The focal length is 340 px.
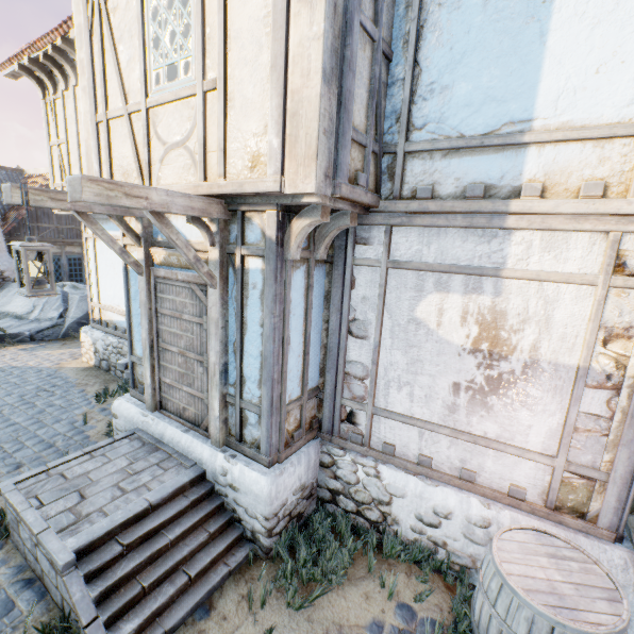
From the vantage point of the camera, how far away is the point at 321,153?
2892 millimetres

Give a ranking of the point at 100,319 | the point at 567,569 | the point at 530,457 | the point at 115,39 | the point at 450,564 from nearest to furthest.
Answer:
the point at 567,569 < the point at 530,457 < the point at 450,564 < the point at 115,39 < the point at 100,319

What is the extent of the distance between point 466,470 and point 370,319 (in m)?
1.99

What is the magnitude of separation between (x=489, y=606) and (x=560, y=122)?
409 cm

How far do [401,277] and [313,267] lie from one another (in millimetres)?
1010

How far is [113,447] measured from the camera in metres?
4.58

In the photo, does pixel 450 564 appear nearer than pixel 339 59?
No

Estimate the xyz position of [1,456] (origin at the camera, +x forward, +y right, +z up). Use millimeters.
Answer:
(5382, -5007, -2223)

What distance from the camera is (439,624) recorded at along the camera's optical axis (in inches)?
130

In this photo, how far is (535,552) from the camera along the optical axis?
2.90m

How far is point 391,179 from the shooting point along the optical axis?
3714 millimetres

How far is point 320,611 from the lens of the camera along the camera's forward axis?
11.0 feet

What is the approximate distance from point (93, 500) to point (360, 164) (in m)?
4.50

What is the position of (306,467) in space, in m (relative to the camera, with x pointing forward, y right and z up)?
(4.26, -0.13, -1.90)

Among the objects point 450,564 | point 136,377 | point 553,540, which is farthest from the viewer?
point 136,377

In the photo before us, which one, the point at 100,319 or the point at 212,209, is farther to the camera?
the point at 100,319

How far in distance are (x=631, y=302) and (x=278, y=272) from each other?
3167 mm

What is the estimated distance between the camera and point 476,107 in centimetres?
325

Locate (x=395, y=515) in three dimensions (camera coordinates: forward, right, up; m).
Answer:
(4.08, 0.94, -2.40)

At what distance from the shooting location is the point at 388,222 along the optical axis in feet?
12.3

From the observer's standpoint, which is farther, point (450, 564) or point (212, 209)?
point (450, 564)

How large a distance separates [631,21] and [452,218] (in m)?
1.85

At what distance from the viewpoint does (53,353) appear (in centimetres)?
1003
